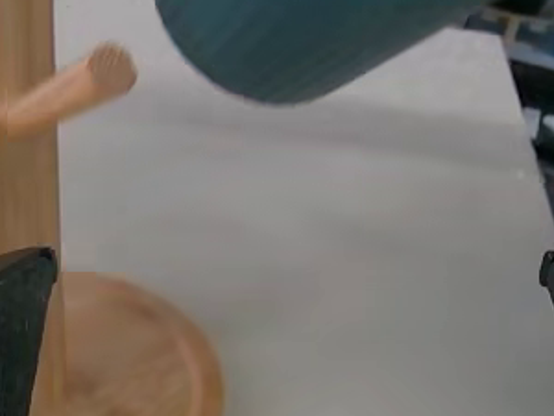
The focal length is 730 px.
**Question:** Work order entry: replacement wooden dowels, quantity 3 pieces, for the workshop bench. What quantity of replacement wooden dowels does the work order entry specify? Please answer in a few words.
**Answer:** 3 pieces

**Question:** What's the z-distance of the point at (493, 111) from the camera? Tell me briefly.
**Answer:** It's 21.1 inches away.

**Question:** Which is more close to camera, the point at (48, 152) or the short low peg located at (69, 89)? Reply in plain English.
**Answer:** The short low peg located at (69, 89), by the look of it.

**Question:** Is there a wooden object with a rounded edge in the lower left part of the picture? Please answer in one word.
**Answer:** Yes

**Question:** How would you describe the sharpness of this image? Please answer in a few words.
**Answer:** Somewhat blurry and soft

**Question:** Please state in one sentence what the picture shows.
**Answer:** The picture shows a pale work surface with a wooden post bearing a protruding peg, a round wooden piece below it, a dark teal object at the top, and dark gripper tips at the left and right edges.

